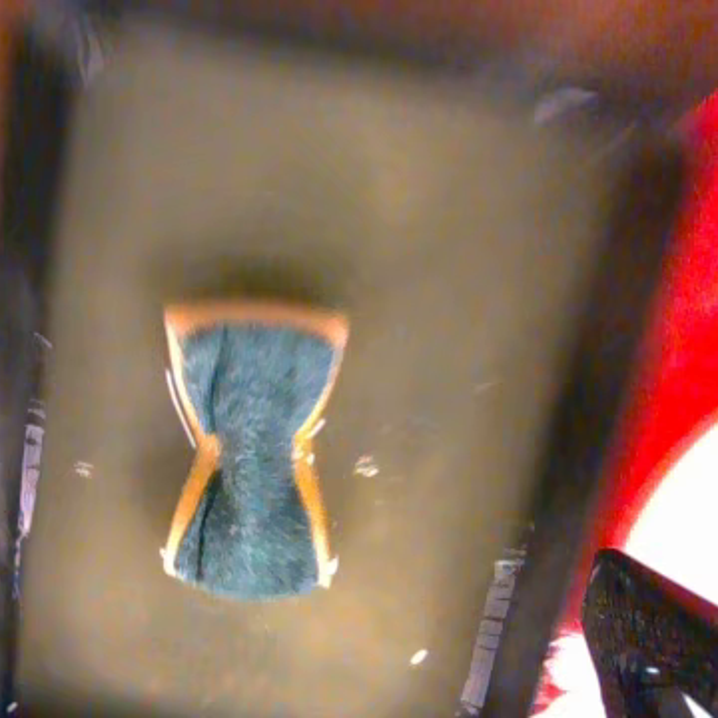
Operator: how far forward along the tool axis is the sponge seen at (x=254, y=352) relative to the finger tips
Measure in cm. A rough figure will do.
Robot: 10 centimetres
